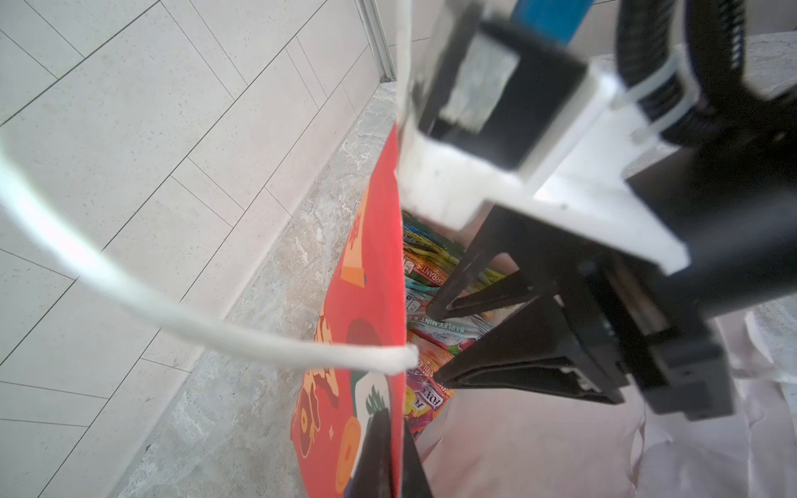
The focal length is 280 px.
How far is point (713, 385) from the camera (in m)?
0.086
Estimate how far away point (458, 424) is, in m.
0.298
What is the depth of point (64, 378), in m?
0.364
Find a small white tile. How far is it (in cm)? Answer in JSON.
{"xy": [92, 469], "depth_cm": 40.1}
